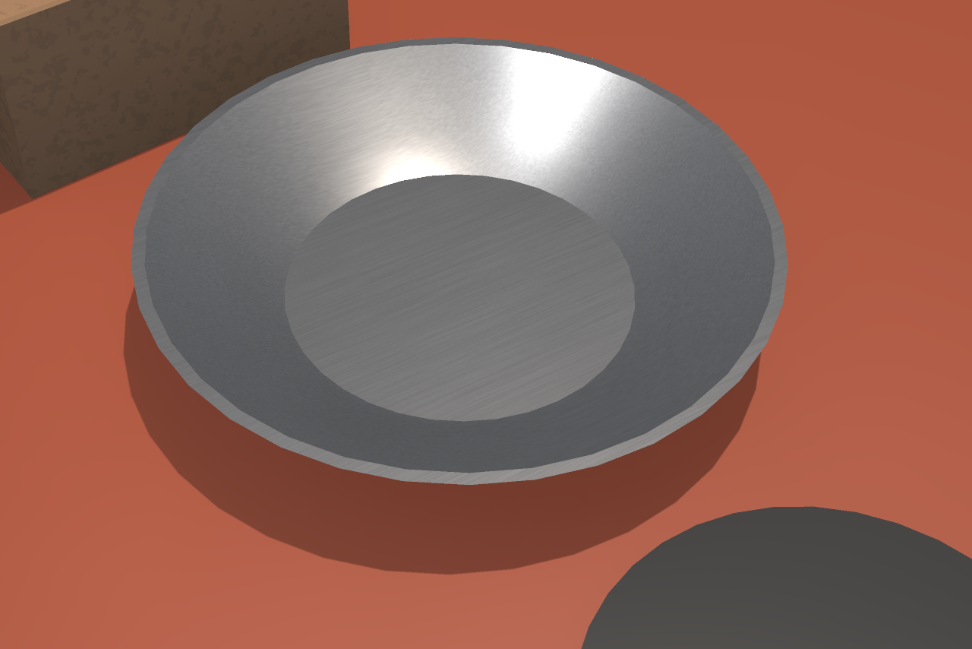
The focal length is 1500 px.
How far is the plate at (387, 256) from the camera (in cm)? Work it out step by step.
Actual size ≈ 14.8 cm
Edge pixels: (133, 242), (785, 278)
Apparent size = √((785 − 133)² + (278 − 242)²) = 653 px
Distance = focal length × actual size / apparent size = 1500 × 14.8 / 653 = 34.0 cm
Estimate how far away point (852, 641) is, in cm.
29.6
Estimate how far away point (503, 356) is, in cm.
34.7
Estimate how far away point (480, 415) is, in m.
0.334
